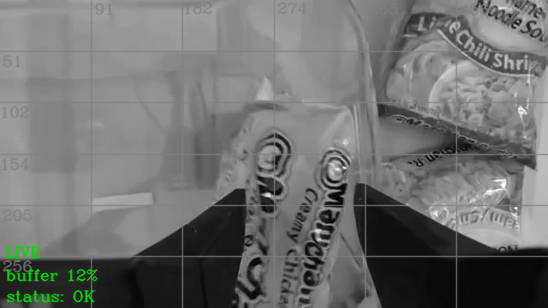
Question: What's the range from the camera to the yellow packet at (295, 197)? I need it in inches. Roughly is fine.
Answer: 4 inches

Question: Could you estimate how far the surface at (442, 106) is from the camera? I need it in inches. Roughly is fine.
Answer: 6 inches

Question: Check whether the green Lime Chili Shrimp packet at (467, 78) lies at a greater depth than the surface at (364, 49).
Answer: No

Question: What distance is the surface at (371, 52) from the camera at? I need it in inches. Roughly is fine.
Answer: 8 inches

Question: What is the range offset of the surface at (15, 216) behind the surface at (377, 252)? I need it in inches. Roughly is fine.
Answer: 3 inches

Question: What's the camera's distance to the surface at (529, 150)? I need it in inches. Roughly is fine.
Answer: 7 inches

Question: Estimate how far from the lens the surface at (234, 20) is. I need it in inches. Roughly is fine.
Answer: 7 inches

